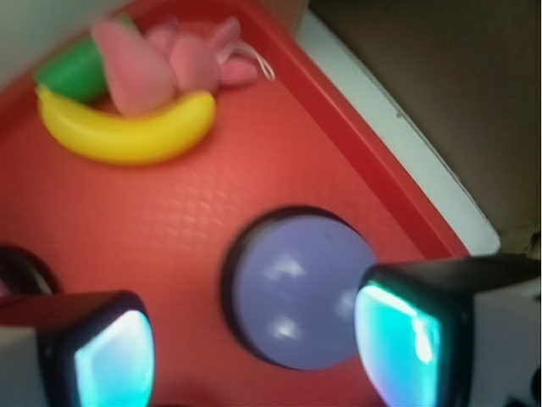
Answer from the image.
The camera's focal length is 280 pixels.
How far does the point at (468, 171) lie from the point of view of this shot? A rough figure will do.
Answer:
About 18 cm from the camera.
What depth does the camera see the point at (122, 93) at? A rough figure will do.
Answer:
Estimated at 13 cm.
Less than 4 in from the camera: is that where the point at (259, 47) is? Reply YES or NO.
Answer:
NO
